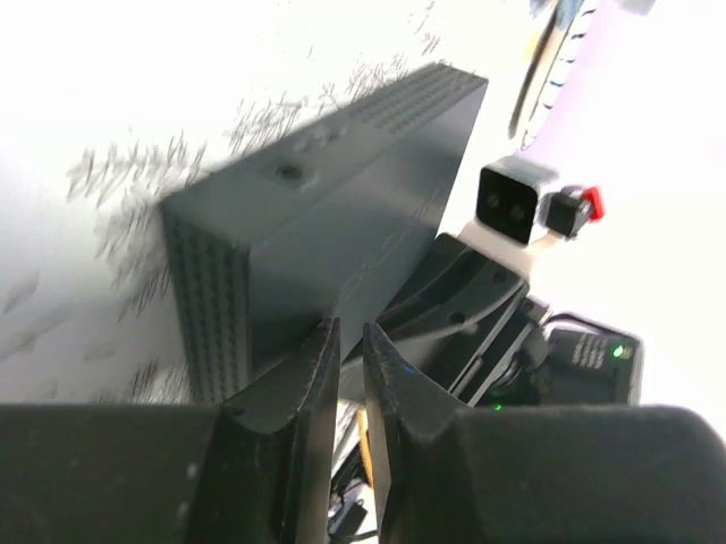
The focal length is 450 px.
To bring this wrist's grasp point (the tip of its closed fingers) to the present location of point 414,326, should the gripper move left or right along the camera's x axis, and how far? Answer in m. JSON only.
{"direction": "right", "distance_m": 0.032}

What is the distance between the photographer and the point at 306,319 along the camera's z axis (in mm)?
134

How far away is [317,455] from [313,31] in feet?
0.332

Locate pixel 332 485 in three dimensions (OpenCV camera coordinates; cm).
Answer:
(-2.7, 26.5, 55.9)

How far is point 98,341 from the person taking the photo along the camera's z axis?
9.6 cm

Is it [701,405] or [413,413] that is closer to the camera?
[413,413]

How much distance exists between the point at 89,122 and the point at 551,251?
9.42 inches

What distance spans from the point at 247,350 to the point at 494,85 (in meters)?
0.294

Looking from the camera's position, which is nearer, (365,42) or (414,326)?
(365,42)

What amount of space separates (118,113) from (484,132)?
34.5 centimetres

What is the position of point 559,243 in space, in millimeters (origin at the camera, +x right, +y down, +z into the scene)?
(117, -19, 252)

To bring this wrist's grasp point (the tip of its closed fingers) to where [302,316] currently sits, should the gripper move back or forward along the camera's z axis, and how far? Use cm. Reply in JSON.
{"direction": "back", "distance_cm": 1.9}

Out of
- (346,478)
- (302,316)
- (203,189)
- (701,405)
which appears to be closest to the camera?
(203,189)

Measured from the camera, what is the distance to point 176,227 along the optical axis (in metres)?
0.095

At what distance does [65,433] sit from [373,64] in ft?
0.476

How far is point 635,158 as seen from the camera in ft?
1.980

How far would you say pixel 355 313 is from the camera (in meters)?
0.181

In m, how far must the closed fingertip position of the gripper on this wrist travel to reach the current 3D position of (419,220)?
0.077

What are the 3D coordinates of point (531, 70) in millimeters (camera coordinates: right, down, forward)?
(177, -205, 441)

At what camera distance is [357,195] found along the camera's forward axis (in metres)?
0.126

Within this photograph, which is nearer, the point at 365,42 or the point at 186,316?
the point at 186,316

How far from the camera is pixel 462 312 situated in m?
0.229

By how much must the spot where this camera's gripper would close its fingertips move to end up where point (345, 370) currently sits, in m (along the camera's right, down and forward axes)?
(-0.002, 0.024, 0.049)

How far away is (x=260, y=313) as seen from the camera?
0.348 ft

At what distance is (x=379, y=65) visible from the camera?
0.153m

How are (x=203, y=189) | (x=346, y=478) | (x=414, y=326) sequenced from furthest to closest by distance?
1. (x=346, y=478)
2. (x=414, y=326)
3. (x=203, y=189)

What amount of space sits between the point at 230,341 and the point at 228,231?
0.109 feet
